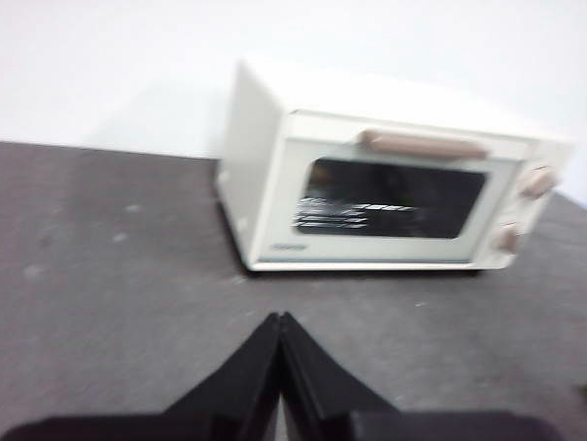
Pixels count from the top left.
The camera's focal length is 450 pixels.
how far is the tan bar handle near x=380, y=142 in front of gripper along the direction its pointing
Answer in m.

0.301 m

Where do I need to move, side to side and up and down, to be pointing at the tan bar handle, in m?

0.090 m to the right / 0.010 m up

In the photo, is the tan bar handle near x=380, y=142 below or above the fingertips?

above

